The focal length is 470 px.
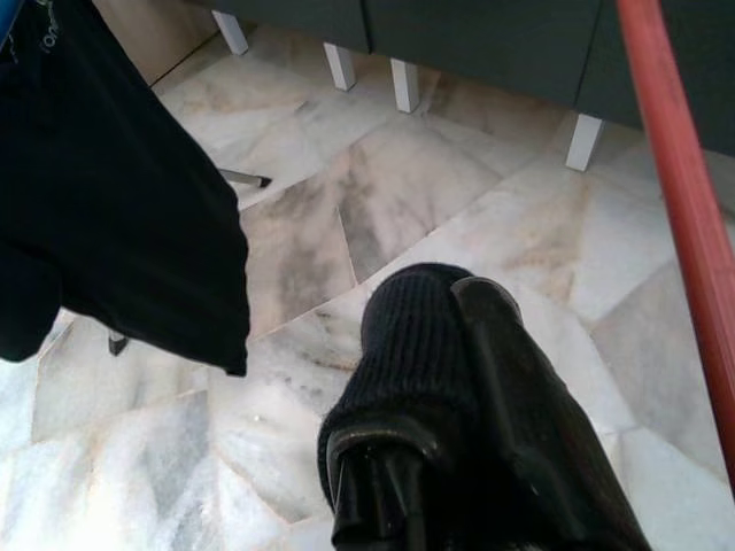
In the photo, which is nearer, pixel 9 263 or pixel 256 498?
pixel 9 263

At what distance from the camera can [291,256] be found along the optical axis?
0.949 meters

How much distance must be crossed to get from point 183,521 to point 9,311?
506 mm

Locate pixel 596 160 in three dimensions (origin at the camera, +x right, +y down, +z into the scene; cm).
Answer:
(45.9, -22.0, 92.4)

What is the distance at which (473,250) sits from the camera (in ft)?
2.859

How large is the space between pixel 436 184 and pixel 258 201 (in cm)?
39.8

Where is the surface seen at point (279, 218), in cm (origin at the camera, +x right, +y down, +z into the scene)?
(-19.1, -11.1, 100.6)

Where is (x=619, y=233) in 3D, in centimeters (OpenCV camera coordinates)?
(45.6, -6.6, 83.4)

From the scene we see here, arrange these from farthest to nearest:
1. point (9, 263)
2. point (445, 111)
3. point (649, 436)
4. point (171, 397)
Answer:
1. point (445, 111)
2. point (171, 397)
3. point (649, 436)
4. point (9, 263)

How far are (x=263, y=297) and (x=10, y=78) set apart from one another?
0.565 m

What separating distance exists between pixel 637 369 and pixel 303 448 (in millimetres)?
538

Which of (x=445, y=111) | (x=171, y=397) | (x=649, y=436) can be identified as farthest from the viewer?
(x=445, y=111)

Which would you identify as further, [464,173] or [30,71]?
[464,173]

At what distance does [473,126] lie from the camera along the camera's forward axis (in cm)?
103.6

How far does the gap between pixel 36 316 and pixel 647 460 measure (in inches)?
29.61

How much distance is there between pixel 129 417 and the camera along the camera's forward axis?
2.733ft

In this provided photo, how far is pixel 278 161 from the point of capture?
1.098 meters

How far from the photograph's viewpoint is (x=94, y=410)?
85.5 cm

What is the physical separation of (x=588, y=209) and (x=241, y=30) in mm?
1075

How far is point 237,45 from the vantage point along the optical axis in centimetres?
133.1

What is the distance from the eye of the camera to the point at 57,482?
0.801 meters

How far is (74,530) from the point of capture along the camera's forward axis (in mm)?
756

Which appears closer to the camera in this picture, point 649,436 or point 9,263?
point 9,263
